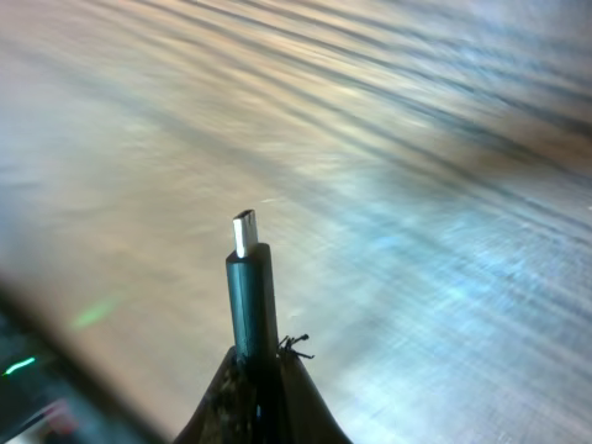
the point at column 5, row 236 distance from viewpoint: 32.2cm
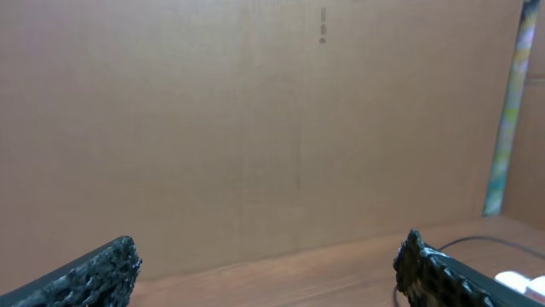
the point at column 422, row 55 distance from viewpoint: 72.3cm
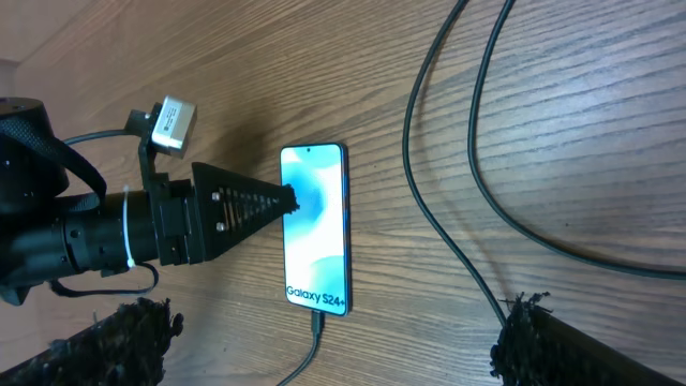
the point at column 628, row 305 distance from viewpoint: 21.0cm
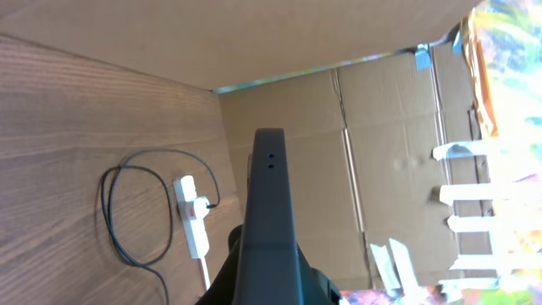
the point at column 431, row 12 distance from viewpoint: 59.5cm
